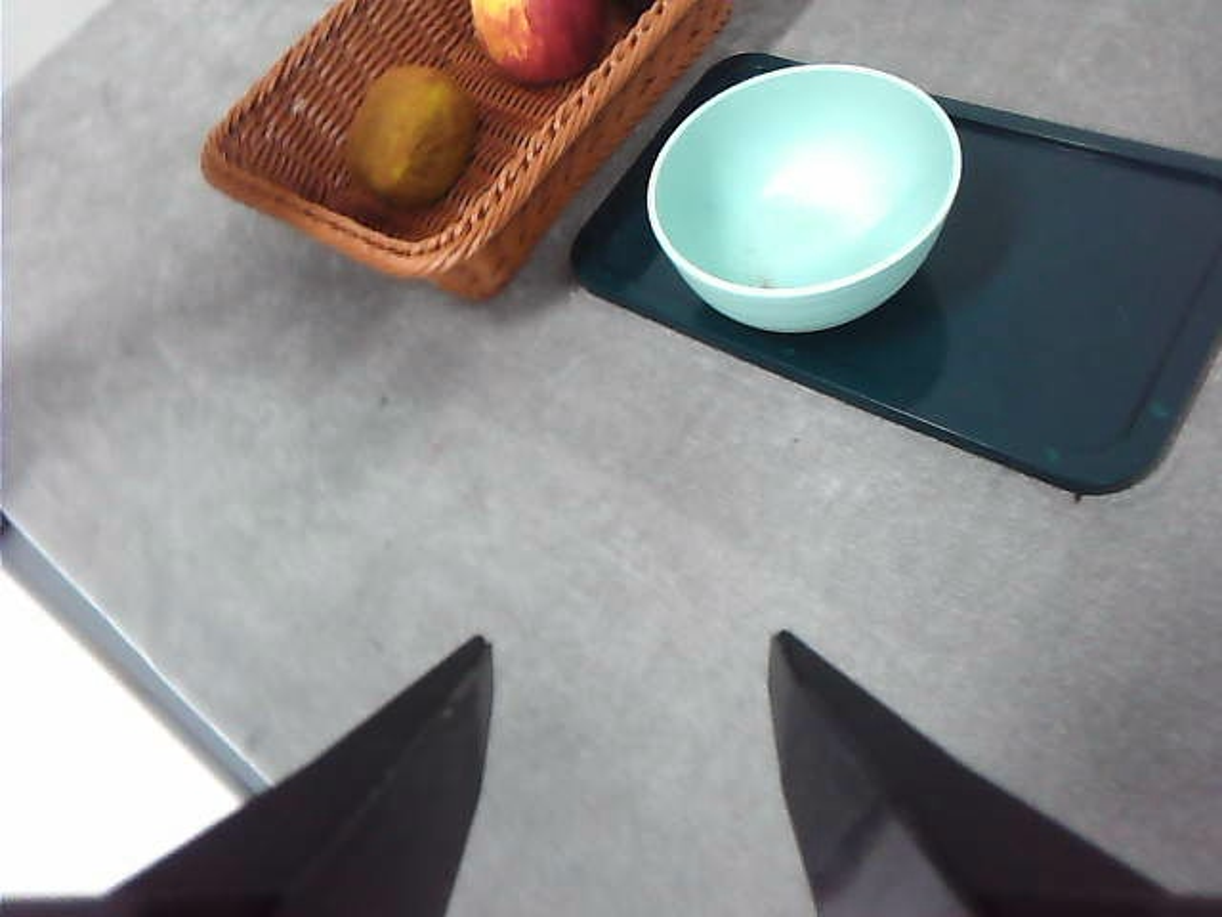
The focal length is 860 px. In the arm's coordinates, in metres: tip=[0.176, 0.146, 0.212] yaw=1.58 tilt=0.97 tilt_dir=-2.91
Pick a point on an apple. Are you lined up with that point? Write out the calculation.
Apple: pixel (541, 29)
Going straight down, the gripper lands at: (801, 855)
Error right in the image ~ -0.083 m
Error up in the image ~ 0.371 m
Image right, in the arm's axes = (cos(yaw), sin(yaw)) = (cos(1.58), sin(1.58)) = (-0.009, 1.000)
Image up, in the arm's axes = (-sin(yaw), cos(yaw)) = (-1.000, -0.009)
Move = error right * image right + error up * image up = -0.083 * (-0.009, 1.000) + 0.371 * (-1.000, -0.009) = (-0.370, -0.086) m
Target = tip + move = (0.176, 0.146) + (-0.370, -0.086) = (-0.194, 0.060) m
Distance to move = sqrt((-0.370)**2 + (-0.086)**2) = 0.380 m
Lined up (within 0.02 m)? 0.380 >= 0.02, so no
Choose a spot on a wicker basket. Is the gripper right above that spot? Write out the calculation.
Wicker basket: pixel (459, 230)
Going straight down, the gripper lands at: (801, 855)
Error right in the image ~ -0.111 m
Error up in the image ~ 0.236 m
Image right, in the arm's axes = (cos(yaw), sin(yaw)) = (cos(1.58), sin(1.58)) = (-0.009, 1.000)
Image up, in the arm's axes = (-sin(yaw), cos(yaw)) = (-1.000, -0.009)
Move = error right * image right + error up * image up = -0.111 * (-0.009, 1.000) + 0.236 * (-1.000, -0.009) = (-0.235, -0.113) m
Target = tip + move = (0.176, 0.146) + (-0.235, -0.113) = (-0.059, 0.033) m
Distance to move = sqrt((-0.235)**2 + (-0.113)**2) = 0.261 m
Lined up (within 0.02 m)? 0.261 >= 0.02, so no
